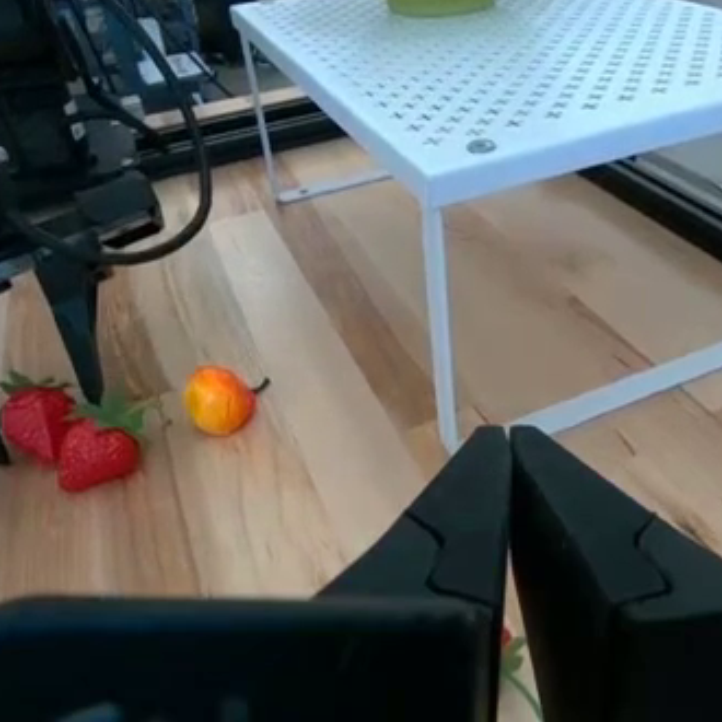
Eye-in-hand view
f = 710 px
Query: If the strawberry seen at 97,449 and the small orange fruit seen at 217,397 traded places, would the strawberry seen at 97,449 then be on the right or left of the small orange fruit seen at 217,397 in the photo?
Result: right
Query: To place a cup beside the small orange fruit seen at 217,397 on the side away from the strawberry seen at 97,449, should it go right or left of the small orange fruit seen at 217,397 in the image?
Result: right
